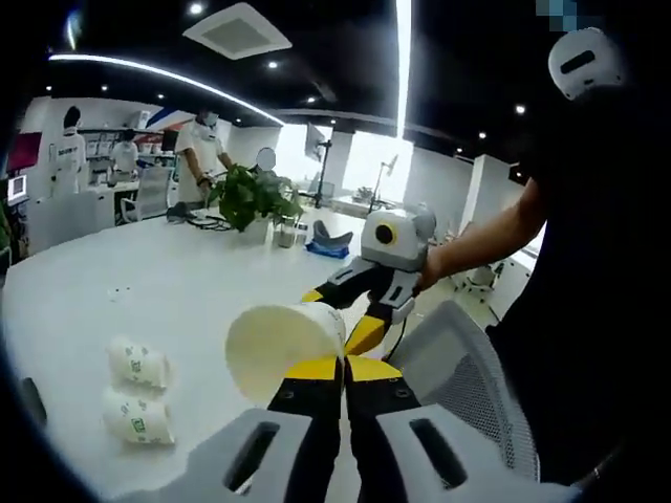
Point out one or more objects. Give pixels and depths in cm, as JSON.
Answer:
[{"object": "cup", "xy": [284, 348], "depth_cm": 10.1}]

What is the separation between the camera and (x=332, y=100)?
13.427 ft

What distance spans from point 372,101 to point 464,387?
496.4cm

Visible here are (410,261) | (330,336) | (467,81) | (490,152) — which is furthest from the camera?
(490,152)

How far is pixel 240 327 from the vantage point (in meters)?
0.107

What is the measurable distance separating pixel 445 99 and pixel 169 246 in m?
4.362

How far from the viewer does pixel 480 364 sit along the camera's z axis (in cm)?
22.2

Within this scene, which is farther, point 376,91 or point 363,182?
point 363,182

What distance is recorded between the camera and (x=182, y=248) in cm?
65.1

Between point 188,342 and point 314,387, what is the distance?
0.366 meters

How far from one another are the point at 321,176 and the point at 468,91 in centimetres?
290.7

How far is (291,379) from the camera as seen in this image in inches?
3.31

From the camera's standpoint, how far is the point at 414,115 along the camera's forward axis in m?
3.940

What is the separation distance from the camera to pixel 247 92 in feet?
12.702

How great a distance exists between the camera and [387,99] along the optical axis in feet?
11.893

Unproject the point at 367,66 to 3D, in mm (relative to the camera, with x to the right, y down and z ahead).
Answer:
(442, -3000, 2643)

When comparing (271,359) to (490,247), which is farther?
(490,247)

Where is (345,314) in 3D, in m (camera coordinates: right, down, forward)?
(0.013, 0.154, 0.526)
